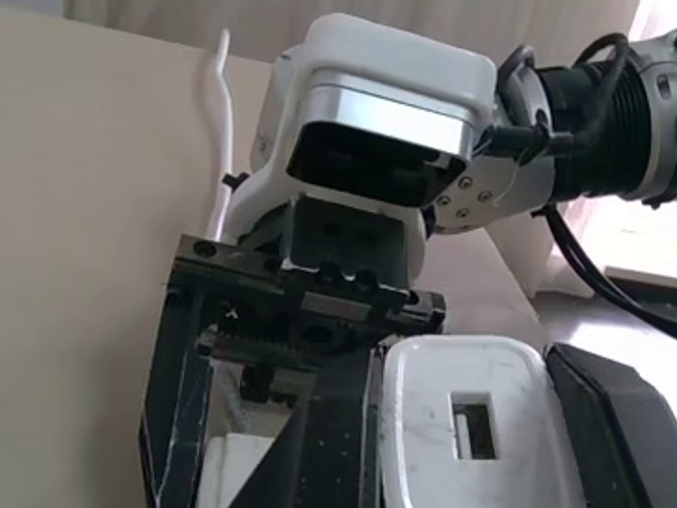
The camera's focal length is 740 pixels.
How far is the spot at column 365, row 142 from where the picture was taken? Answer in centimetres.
17.3 centimeters
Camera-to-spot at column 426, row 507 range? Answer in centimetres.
7.4 centimeters
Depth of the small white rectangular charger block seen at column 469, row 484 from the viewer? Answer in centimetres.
7.7 centimeters
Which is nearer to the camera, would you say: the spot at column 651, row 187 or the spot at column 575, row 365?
The spot at column 575, row 365
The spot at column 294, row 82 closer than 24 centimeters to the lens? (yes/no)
Yes
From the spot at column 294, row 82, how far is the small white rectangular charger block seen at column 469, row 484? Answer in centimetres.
12.3 centimeters
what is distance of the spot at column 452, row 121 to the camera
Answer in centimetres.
17.3 centimeters
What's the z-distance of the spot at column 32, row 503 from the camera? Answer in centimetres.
19.3 centimeters
